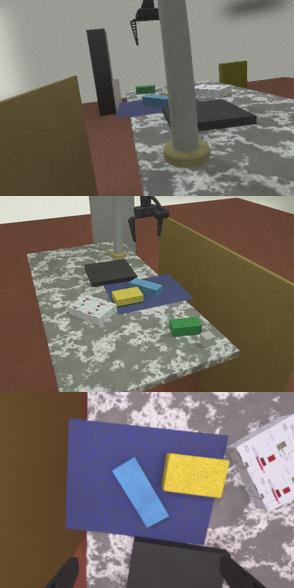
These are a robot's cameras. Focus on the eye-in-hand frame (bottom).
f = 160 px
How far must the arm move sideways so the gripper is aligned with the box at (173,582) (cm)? 8.7 centimeters right
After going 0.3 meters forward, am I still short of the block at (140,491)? no
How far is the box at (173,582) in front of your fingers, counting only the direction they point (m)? 0.211 meters
